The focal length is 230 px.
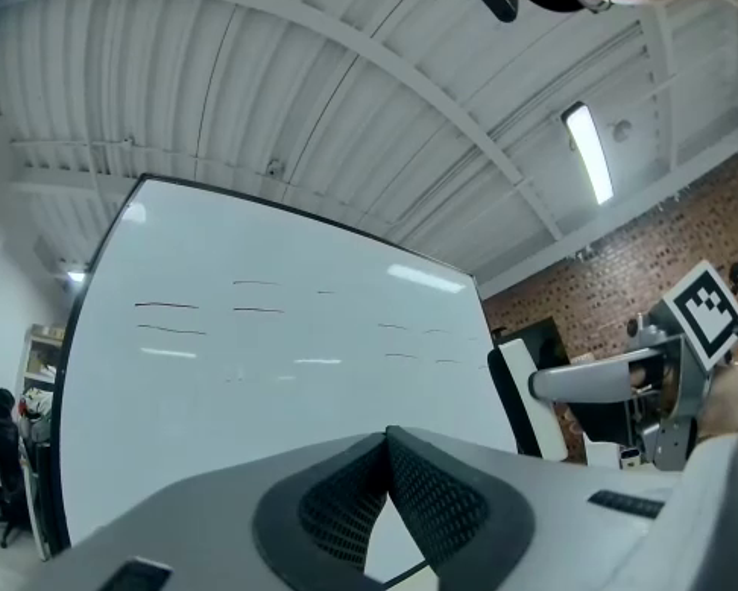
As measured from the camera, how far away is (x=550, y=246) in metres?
2.36

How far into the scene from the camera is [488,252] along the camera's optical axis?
2642 mm

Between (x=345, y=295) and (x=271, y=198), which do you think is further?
(x=271, y=198)

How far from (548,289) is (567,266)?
0.36 metres

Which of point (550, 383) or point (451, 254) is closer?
point (550, 383)

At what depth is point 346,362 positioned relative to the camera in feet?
1.54

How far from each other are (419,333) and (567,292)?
2.66 m

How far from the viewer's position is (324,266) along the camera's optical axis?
22.11 inches

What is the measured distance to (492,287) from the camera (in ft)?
9.67

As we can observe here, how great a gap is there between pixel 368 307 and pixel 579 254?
295.1cm

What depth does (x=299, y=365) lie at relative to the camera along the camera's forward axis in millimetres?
413

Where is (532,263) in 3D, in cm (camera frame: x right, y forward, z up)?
(205.9, 252.9, 45.1)

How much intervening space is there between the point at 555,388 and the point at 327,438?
0.37m

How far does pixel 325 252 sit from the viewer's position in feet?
1.92

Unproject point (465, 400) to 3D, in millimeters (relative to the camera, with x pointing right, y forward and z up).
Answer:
(287, 602, -309)

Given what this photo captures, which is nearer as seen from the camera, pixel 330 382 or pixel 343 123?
pixel 330 382

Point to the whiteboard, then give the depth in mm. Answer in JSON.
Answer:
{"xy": [275, 389], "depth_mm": 368}

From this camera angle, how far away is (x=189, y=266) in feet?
1.26
